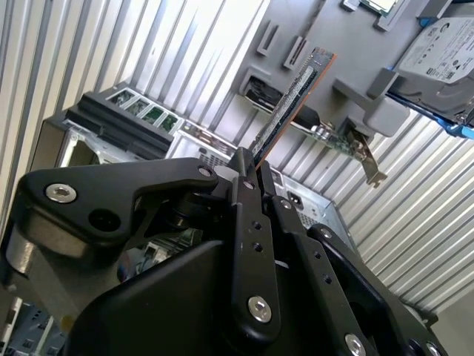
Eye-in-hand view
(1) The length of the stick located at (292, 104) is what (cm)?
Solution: 5.8 cm
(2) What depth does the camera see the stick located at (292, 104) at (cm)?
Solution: 13.3 cm
